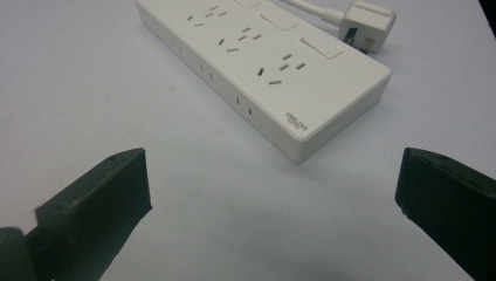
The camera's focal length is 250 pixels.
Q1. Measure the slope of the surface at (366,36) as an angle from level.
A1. about 75 degrees

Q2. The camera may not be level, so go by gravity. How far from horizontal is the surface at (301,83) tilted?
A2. about 1 degree

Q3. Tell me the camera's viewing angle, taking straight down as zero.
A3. about 35 degrees

